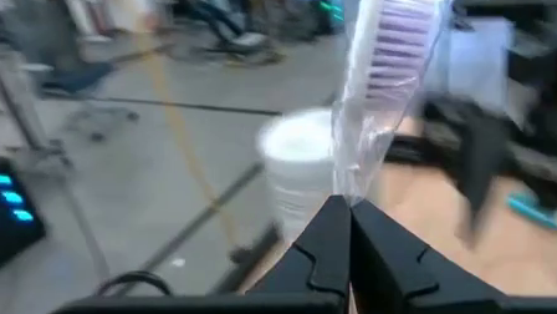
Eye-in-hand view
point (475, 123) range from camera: 9.1in
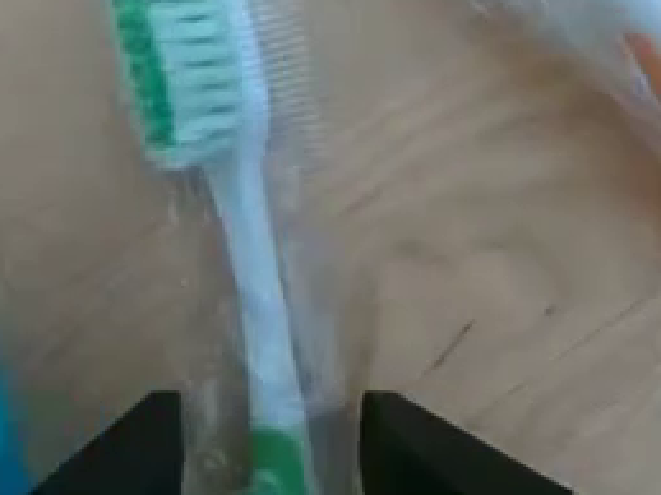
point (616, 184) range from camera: 4.8in
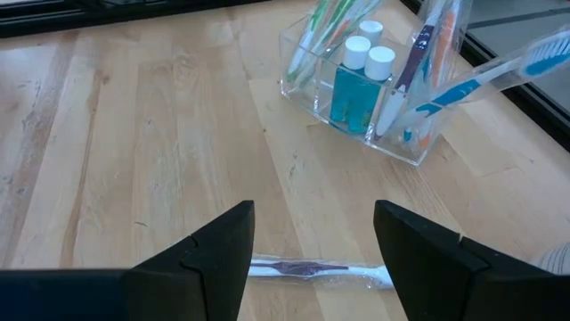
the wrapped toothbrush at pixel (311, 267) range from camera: 8.6in
